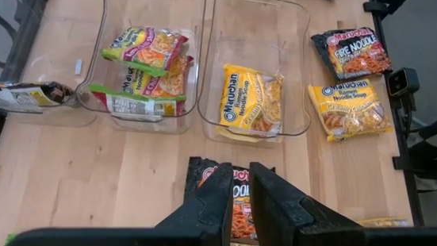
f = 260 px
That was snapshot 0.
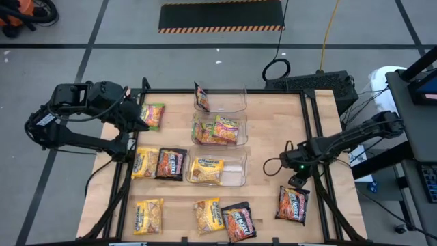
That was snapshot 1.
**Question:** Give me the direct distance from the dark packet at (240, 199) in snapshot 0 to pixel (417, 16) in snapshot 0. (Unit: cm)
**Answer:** Approximately 217.6 cm.

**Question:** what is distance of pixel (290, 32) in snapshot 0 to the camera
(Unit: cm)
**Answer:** Approximately 56.6 cm.

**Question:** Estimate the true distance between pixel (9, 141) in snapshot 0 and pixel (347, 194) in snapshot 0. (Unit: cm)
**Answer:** Approximately 58.9 cm.

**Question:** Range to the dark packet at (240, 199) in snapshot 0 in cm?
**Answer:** Approximately 39.6 cm.

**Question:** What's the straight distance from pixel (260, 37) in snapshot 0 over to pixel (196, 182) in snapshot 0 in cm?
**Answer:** Approximately 33.7 cm.

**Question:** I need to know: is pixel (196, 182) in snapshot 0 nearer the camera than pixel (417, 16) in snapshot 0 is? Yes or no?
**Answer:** Yes.

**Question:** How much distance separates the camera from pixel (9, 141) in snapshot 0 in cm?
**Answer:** Approximately 43.2 cm.

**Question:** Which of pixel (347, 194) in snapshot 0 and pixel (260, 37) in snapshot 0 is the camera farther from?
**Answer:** Pixel (260, 37) in snapshot 0.

